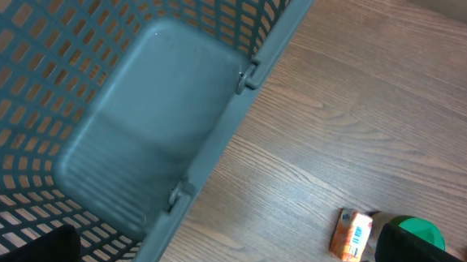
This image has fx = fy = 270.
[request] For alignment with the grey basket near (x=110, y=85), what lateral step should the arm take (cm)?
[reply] left 20
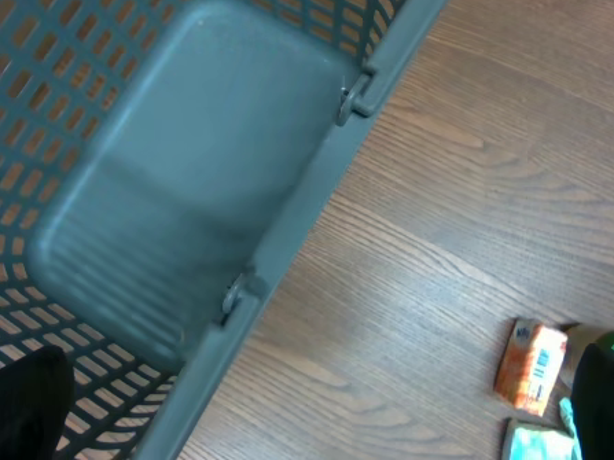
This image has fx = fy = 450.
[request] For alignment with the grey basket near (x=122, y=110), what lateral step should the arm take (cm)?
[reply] left 20
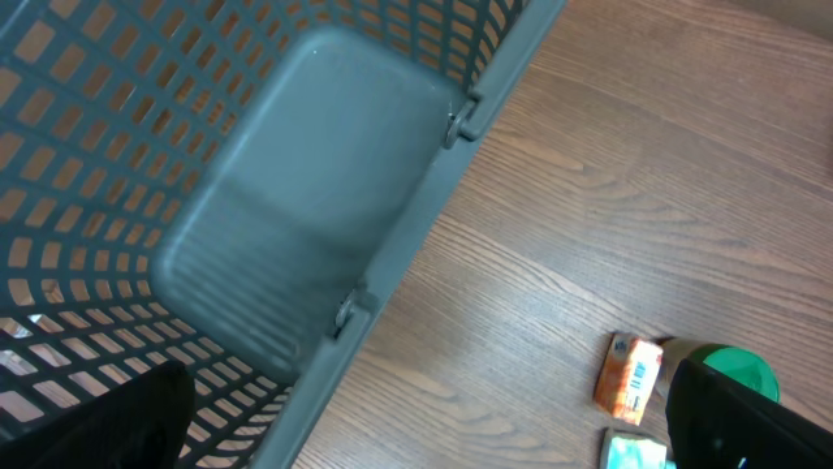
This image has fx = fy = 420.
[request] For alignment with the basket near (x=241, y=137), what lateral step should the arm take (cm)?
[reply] left 20
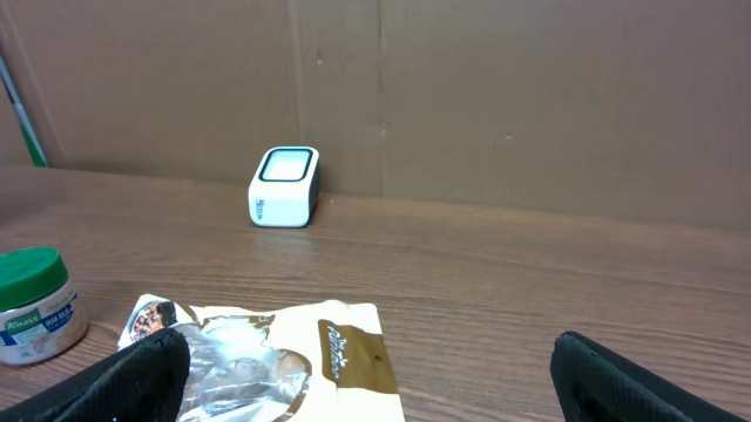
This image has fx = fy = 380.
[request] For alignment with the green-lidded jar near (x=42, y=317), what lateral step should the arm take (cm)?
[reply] left 28
